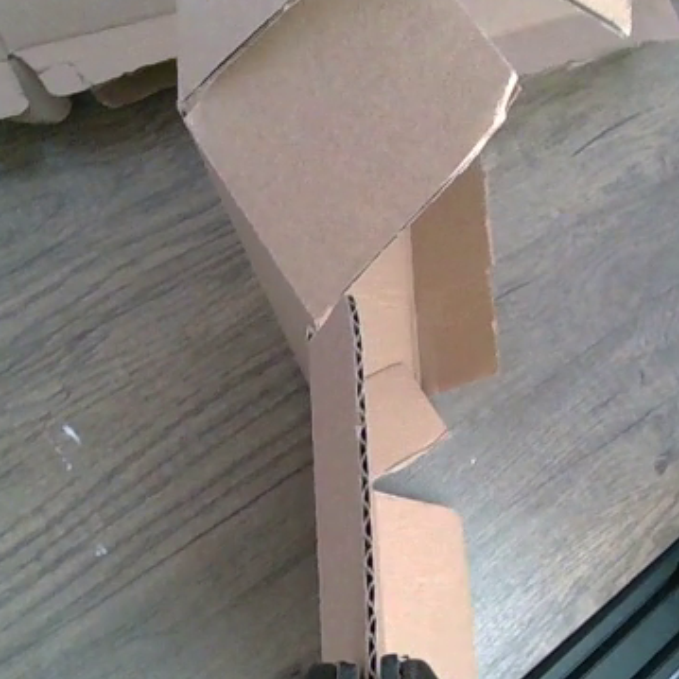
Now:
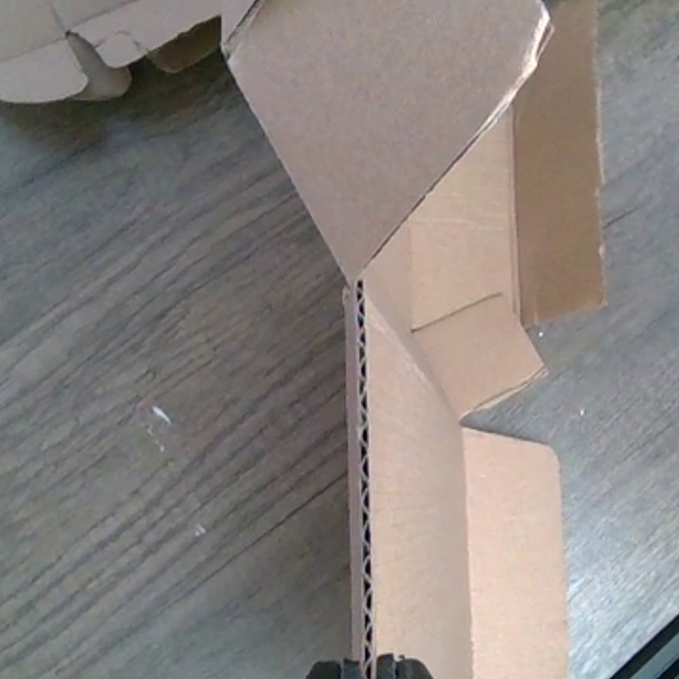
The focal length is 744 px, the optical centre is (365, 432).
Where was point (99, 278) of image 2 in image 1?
[20, 295]
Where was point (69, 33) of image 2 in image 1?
[11, 56]
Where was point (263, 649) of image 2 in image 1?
[156, 672]
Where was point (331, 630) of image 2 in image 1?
[225, 656]
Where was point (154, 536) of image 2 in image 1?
[53, 553]
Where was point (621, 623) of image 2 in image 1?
[498, 659]
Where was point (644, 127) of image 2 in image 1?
[542, 210]
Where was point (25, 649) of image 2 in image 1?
out of view
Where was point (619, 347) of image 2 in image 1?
[510, 404]
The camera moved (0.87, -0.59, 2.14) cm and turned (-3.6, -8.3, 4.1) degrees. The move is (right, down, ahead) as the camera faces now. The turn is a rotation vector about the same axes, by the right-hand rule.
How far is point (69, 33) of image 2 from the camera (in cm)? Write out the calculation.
Same point in image 1: (11, 56)
Lens distortion: small
Without the rotation = (11, 56) rotated by (3.6, 8.3, -4.1) degrees = (100, 42)
Shift in x = 100 - 69 = 31 px
Pixels from centre = 100 - 365 = -265 px
Depth = (focal length * move right - pixels from centre * move ahead) / shift = (744 * 0.87 - (-265) * 2.14) / 31 = (647.28 - (-567.1)) / 31 = 1214.38 / 31 = 39.2 cm
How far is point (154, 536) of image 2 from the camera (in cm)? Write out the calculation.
Same point in image 1: (53, 553)
Lens distortion: small
Without the rotation = (53, 553) rotated by (3.6, 8.3, -4.1) degrees = (182, 518)
Shift in x = 182 - 154 = 28 px
Pixels from centre = 182 - 365 = -183 px
Depth = (focal length * move right - pixels from centre * move ahead) / shift = (744 * 0.87 - (-183) * 2.14) / 28 = (647.28 - (-391.62)) / 28 = 1038.9 / 28 = 37.1 cm
